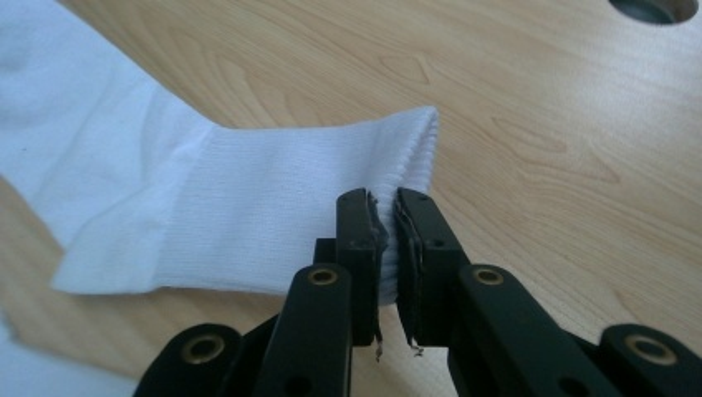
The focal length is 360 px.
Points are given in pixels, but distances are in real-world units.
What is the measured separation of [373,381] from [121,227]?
0.368 feet

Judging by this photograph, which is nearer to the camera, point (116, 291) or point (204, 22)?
point (116, 291)

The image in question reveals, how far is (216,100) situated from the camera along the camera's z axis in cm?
19.1

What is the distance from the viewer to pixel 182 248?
5.07 inches

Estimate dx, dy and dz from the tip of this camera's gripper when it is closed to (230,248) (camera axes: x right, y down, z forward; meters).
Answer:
(-0.049, 0.011, 0.010)

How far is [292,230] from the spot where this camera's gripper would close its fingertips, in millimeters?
29

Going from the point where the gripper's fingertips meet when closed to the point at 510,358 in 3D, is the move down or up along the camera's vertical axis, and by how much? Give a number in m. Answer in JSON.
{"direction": "down", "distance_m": 0.016}

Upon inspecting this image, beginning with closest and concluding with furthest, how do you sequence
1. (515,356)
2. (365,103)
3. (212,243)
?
1. (515,356)
2. (212,243)
3. (365,103)

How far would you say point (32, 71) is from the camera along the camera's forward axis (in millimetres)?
184

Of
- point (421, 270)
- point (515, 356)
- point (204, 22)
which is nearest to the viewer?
point (515, 356)

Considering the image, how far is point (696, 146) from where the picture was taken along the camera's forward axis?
167 mm

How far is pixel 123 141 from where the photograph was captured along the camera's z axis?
0.561 ft

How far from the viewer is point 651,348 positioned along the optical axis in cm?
5.5

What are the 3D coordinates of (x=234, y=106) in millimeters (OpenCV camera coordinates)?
(-61, -48, 188)

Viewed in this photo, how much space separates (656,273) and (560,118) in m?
0.080

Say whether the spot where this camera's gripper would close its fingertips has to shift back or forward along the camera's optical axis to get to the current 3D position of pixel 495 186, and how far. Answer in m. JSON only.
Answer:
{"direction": "forward", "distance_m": 0.050}

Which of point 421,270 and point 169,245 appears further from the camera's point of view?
point 169,245

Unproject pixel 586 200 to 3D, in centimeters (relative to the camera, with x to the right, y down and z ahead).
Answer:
(10.4, 0.1, 15.7)

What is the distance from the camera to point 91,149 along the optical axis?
0.560 feet

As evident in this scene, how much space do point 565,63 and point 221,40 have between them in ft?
0.634

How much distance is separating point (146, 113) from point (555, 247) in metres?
0.198

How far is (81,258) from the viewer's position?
0.136 m

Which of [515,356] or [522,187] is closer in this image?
[515,356]

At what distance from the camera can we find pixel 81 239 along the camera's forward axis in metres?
0.143

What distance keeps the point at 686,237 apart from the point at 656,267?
21 mm

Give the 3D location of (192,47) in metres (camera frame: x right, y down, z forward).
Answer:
(-0.092, -0.088, 0.209)

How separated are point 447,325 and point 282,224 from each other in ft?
0.210
